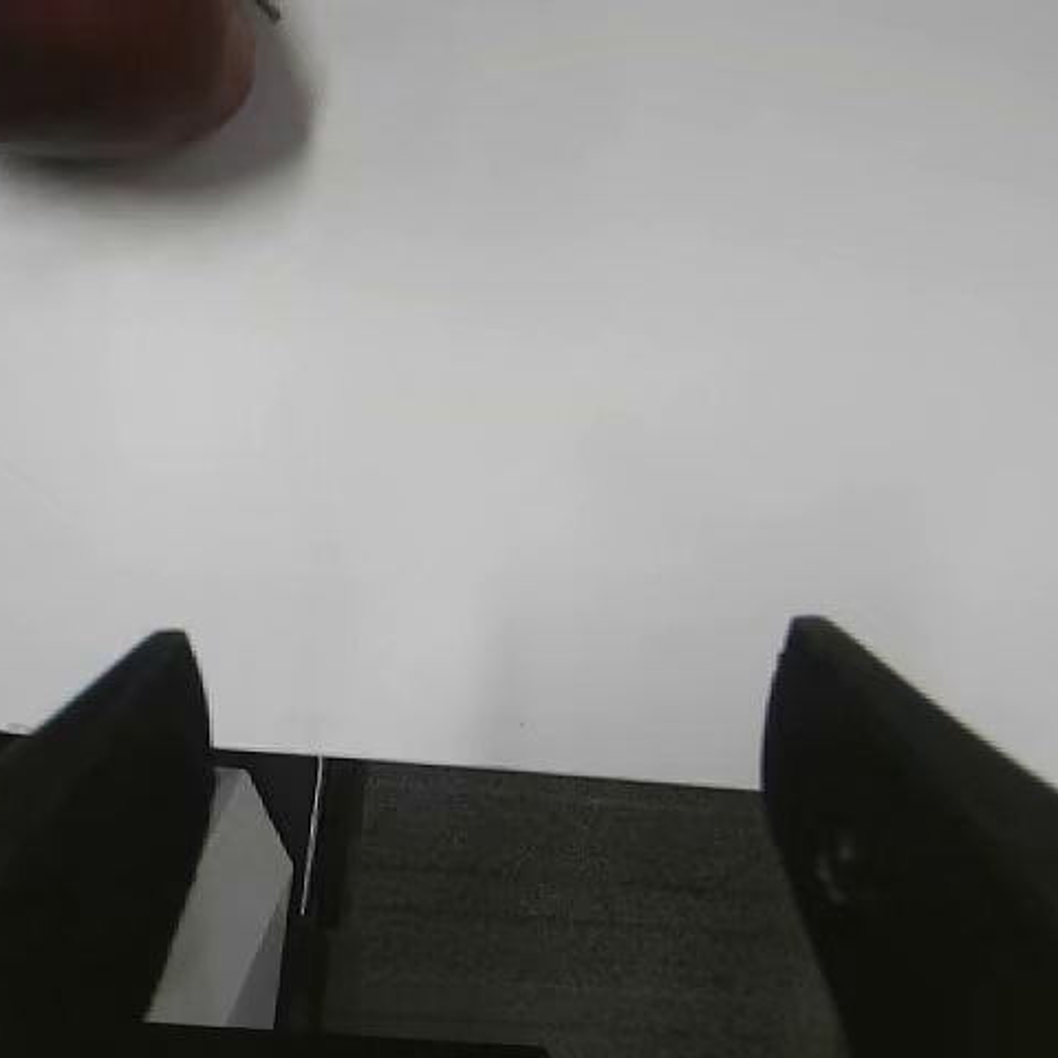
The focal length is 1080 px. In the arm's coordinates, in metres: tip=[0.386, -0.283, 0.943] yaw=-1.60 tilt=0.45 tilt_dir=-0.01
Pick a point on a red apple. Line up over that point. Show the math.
Red apple: pixel (73, 78)
Where the gripper would land: (491, 602)
Error right in the picture ≈ -0.084 m
Error up in the picture ≈ 0.111 m
Picture right, in the arm's axes = (cos(yaw), sin(yaw)) = (cos(-1.60), sin(-1.60)) = (-0.029, -1.000)
Picture up, in the arm's axes = (-sin(yaw), cos(yaw)) = (1.000, -0.029)
Move = error right × picture right + error up × picture up = -0.084 × (-0.029, -1.000) + 0.111 × (1.000, -0.029) = (0.113, 0.081) m
Target = tip + move = (0.386, -0.283) + (0.113, 0.081) = (0.499, -0.202) m
Length of the move = √(0.113² + 0.081²) = 0.139 m
Lined up before the move (within 0.02 m)? 0.139 ≥ 0.02, so no
